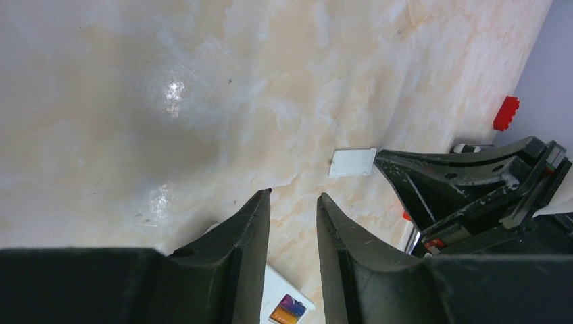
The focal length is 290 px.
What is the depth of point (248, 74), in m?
0.15
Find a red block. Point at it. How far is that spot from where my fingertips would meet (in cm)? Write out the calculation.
Where the fingertips would meet: pixel (291, 200), depth ≈ 14.9 cm
Red block: pixel (510, 106), depth ≈ 59.0 cm
Forward = object depth − fingertip depth = 59.0 − 14.9 = 44.1 cm
Right of the fingertips ≈ 44.8 cm
Down from the fingertips ≈ -13.3 cm
Straight-line distance = √(forward² + right² + down²) = √(44.1² + 44.8² + (-13.3)²) = 64.3 cm
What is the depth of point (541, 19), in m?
0.57
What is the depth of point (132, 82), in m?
0.12
